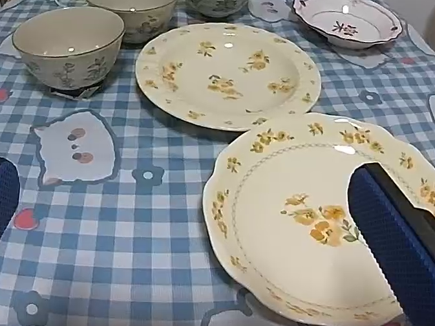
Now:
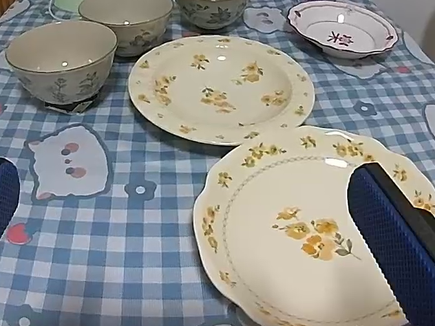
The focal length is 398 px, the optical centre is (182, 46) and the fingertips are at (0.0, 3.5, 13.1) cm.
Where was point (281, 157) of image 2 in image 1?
[289, 143]
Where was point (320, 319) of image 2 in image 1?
[331, 305]
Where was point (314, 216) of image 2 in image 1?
[322, 202]
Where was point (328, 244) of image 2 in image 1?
[335, 230]
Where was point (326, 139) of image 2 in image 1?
[333, 126]
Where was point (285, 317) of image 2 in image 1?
[296, 302]
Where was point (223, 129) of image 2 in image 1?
[231, 115]
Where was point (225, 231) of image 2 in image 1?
[235, 217]
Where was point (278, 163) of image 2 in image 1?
[286, 149]
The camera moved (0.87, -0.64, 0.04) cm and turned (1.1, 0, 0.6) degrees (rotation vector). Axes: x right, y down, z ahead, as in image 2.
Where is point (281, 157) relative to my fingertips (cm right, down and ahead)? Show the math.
Same point in image 1: (289, 143)
Lens distortion: small
With the camera's turn undone = (289, 143) rotated by (-1.1, 0, -0.6) degrees = (291, 150)
Shift in x = 291 − 281 = 10 px
Pixels from centre = 291 − 182 = 109 px
Depth = (focal length × move right − pixels from centre × move ahead) / shift = (398 × 0.87 − 109 × 0.04) / 10 = (346.26 − 4.36) / 10 = 341.9 / 10 = 34.2 cm
Right of the camera ≈ 9.0 cm
Down from the camera ≈ 10.0 cm
From the fingertips = (right, down, depth) − fingertips = (9.0, 10.0, 34.2) − (0.0, 3.5, 13.1) = (9.0, 6.5, 21.1) cm
If I closed now, would that point be between the fingertips? no
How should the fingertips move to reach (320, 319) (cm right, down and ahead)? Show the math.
Same point in image 1: (331, 305)
Lens distortion: large, but it mostly cancels out here
With the camera's turn undone = (331, 305) rotated by (-1.1, 0, -0.6) degrees = (336, 314)
Shift in x = 336 − 320 = 16 px
Pixels from centre = 336 − 182 = 154 px
Depth = (focal length × move right − pixels from centre × move ahead) / shift = (398 × 0.87 − 154 × 0.04) / 16 = (346.26 − 6.16) / 16 = 340.1 / 16 = 21.3 cm
Right of the camera ≈ 9.4 cm
Down from the camera ≈ 18.7 cm
From the fingertips = (right, down, depth) − fingertips = (9.4, 18.7, 21.3) − (0.0, 3.5, 13.1) = (9.4, 15.2, 8.2) cm
If I closed now, would that point be between the fingertips? no
